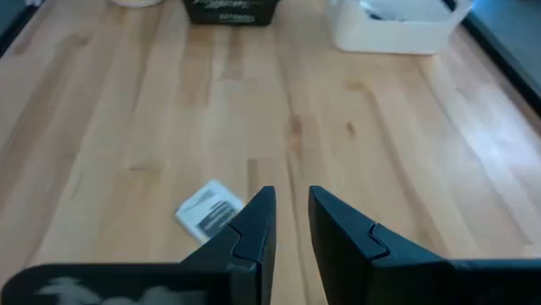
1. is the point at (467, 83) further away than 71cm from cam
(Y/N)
N
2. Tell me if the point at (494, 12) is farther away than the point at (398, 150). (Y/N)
Y
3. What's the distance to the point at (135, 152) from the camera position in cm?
approximately 31.4cm
